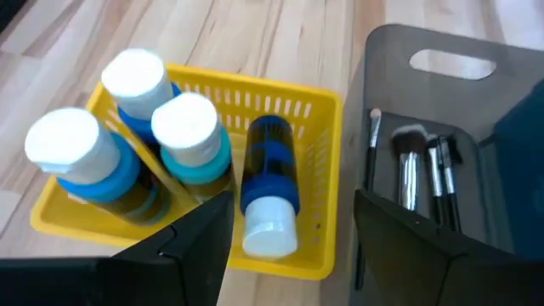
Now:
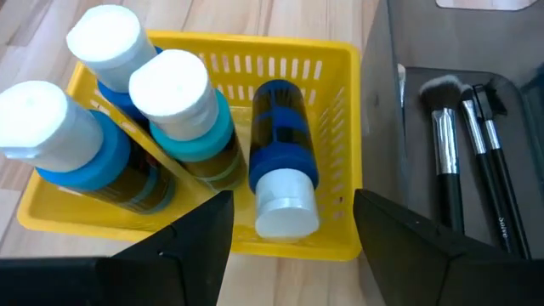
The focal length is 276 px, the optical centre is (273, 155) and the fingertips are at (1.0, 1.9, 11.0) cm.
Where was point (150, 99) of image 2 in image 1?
[169, 132]
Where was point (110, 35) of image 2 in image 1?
[140, 75]
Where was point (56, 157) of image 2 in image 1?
[80, 172]
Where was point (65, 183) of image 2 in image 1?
[81, 193]
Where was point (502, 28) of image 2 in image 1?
[465, 92]
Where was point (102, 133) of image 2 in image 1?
[120, 155]
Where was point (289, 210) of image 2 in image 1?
[273, 233]
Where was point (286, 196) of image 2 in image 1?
[270, 221]
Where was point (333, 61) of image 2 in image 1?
[321, 105]
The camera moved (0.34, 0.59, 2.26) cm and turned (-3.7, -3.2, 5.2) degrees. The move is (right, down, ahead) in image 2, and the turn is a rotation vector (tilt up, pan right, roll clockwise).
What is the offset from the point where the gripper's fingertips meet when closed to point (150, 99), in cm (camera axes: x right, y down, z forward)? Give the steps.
In image 1: (169, 132)
Lens distortion: small
Corrected for the turn = (169, 132) rotated by (3.7, 3.2, -5.2) degrees = (183, 123)
Shift in x = 183 - 150 = 33 px
Pixels from centre = 183 - 273 = -90 px
Depth = (focal length · move right - pixels from centre · move ahead) / shift = (276 · 0.34 - (-90) · 2.26) / 33 = (93.84 - (-203.4)) / 33 = 297.24 / 33 = 9.0 cm
Right of the camera = (x - centre x) · depth / focal length = (150 - 273) · 9.0 / 276 = -4.0 cm
Down from the camera = (y - centre y) · depth / focal length = (99 - 155) · 9.0 / 276 = -1.8 cm
Offset = (right, down, depth) - fingertips = (-4.0, -1.8, 9.0) - (1.0, 1.9, 11.0) = (-5.0, -3.7, -2.0) cm
Between the fingers? no
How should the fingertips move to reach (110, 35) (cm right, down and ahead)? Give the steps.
In image 1: (140, 75)
Lens distortion: small
Corrected for the turn = (140, 75) rotated by (3.7, 3.2, -5.2) degrees = (149, 69)
Shift in x = 149 - 110 = 39 px
Pixels from centre = 149 - 273 = -124 px
Depth = (focal length · move right - pixels from centre · move ahead) / shift = (276 · 0.34 - (-124) · 2.26) / 39 = (93.84 - (-280.24)) / 39 = 374.08 / 39 = 9.6 cm
Right of the camera = (x - centre x) · depth / focal length = (110 - 273) · 9.6 / 276 = -5.7 cm
Down from the camera = (y - centre y) · depth / focal length = (35 - 155) · 9.6 / 276 = -4.2 cm
Offset = (right, down, depth) - fingertips = (-5.7, -4.2, 9.6) - (1.0, 1.9, 11.0) = (-6.7, -6.1, -1.4) cm
Between the fingers? no
